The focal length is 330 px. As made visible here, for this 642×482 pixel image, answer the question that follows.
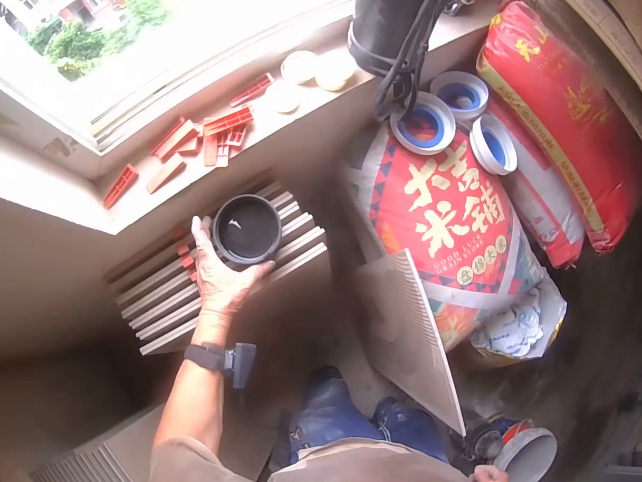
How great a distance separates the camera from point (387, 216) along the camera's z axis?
2.027 ft

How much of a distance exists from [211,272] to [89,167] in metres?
0.25

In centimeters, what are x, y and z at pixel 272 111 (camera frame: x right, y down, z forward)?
(-6.9, -19.3, 45.7)

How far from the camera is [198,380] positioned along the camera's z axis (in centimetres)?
37.8

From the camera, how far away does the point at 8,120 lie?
222mm

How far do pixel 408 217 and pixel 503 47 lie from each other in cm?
39.2

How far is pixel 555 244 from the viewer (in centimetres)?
63.6

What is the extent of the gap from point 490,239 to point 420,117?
0.28m

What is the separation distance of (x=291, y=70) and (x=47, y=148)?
37.9 centimetres

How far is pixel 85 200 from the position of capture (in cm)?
37.5

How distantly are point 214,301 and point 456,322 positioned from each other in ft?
1.56

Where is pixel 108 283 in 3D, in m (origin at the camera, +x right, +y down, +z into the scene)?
(-0.399, 0.090, 0.521)

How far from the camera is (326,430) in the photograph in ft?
1.83

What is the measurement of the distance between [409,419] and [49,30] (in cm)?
1131.4

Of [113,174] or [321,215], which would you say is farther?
[321,215]

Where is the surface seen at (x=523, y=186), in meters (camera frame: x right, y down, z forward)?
(0.472, -0.112, 0.638)

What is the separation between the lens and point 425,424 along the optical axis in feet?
2.45

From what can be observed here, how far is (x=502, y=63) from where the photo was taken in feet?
1.61

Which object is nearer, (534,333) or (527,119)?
(527,119)

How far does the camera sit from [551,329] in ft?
2.36

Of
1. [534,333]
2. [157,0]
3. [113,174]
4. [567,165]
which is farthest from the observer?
[157,0]

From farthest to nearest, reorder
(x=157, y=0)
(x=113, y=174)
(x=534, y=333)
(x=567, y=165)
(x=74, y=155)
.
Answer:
(x=157, y=0) → (x=534, y=333) → (x=567, y=165) → (x=113, y=174) → (x=74, y=155)

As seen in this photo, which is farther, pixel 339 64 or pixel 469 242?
pixel 469 242
